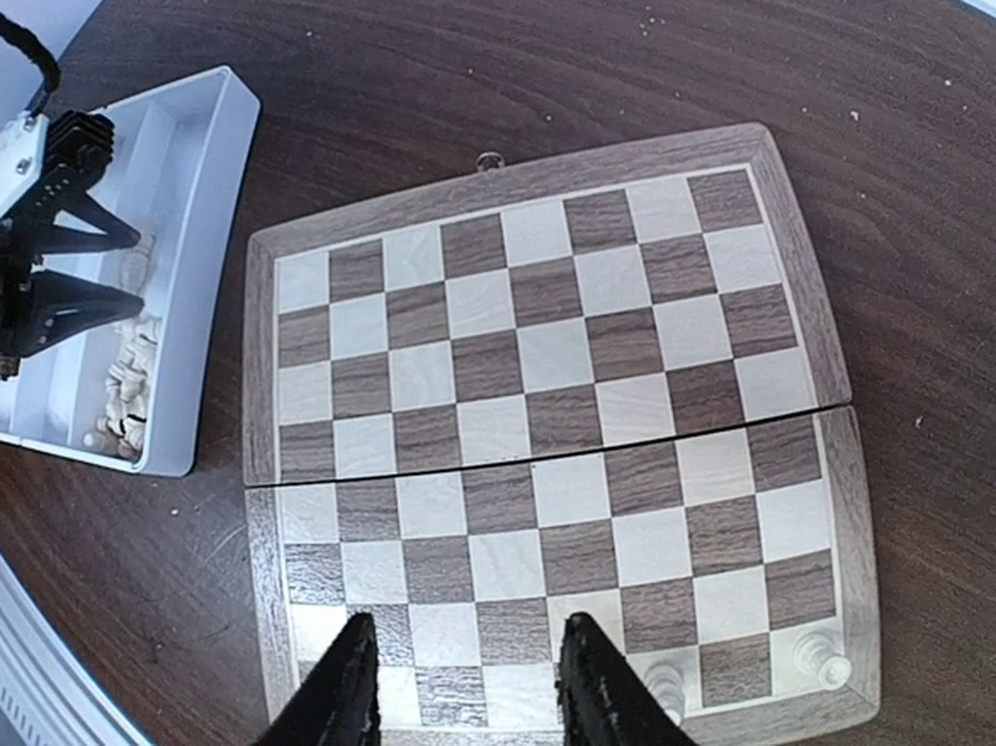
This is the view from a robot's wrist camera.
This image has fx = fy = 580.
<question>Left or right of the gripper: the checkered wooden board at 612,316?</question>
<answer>right</answer>
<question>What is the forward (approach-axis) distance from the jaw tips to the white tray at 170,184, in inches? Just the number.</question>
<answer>12.9</answer>
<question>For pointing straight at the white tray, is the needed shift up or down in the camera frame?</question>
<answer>up</answer>
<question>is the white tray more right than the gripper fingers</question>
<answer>no</answer>
